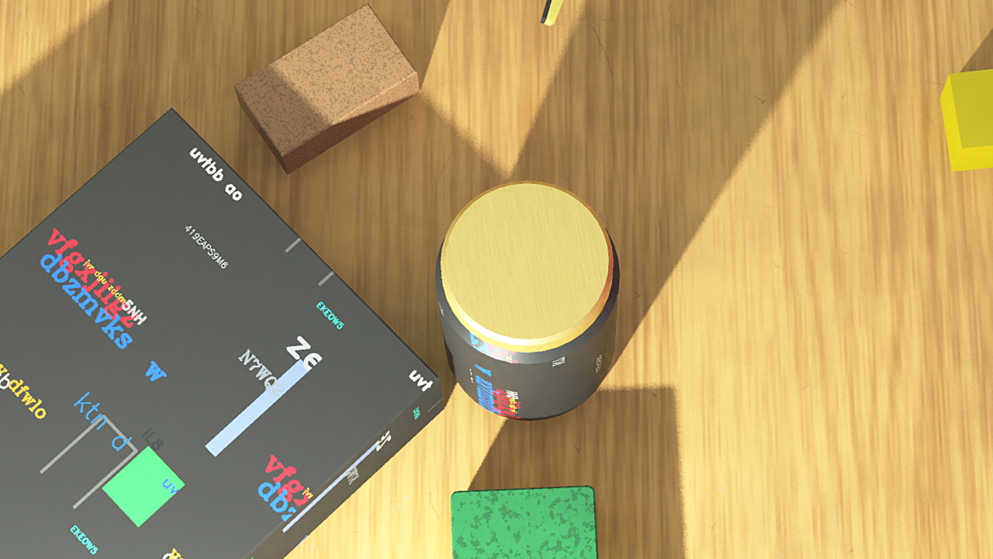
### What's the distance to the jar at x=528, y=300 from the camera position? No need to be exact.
Maybe 1119 mm.

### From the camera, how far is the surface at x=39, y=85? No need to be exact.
Around 1289 mm.

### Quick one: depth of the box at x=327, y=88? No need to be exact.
Looks like 1256 mm.

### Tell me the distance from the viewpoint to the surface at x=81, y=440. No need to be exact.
1177 mm from the camera.

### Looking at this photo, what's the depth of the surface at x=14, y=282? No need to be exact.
Somewhere near 1199 mm.

